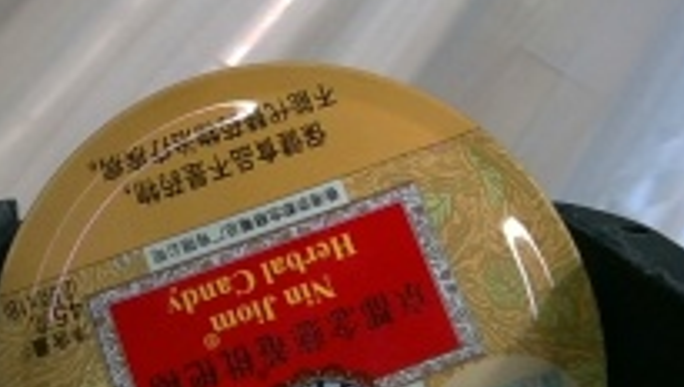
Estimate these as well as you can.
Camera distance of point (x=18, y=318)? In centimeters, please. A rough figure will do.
7 cm.
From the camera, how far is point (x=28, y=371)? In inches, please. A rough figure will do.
3 in.
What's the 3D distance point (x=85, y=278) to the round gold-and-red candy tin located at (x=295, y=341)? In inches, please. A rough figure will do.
1 in.
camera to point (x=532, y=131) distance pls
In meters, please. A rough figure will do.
0.26 m.
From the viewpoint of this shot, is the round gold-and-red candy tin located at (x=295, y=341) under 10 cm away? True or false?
True.
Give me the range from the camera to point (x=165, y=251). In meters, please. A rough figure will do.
0.08 m.
